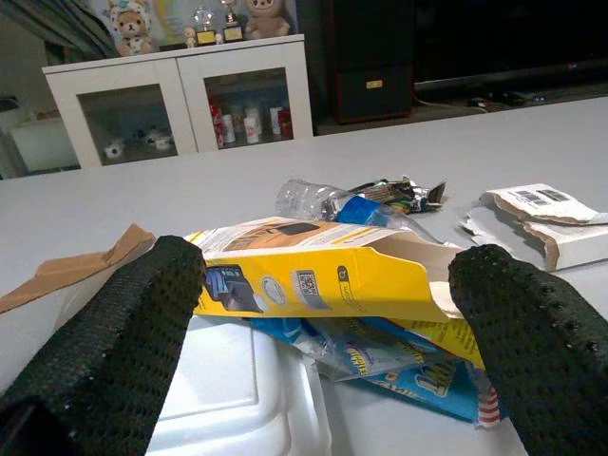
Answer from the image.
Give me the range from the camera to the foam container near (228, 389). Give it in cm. 17.0 centimetres
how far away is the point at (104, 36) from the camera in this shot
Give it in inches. 51.0 inches
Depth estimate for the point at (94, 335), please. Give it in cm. 6.1 centimetres
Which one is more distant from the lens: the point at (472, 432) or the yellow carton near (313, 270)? the point at (472, 432)
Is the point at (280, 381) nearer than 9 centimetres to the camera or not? no
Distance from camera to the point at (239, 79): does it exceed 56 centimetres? yes
